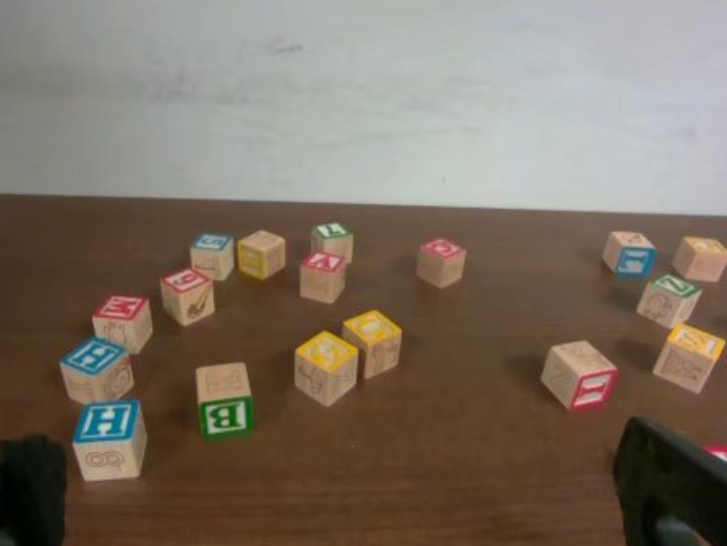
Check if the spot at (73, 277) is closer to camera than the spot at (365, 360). No.
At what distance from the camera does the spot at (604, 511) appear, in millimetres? Approximately 289 millimeters.
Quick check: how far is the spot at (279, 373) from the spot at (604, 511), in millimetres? Approximately 208 millimeters.
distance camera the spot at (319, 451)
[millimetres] Approximately 307 millimeters.
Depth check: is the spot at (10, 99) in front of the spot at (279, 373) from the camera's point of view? No.
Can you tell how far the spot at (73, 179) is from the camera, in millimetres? Approximately 588 millimeters.
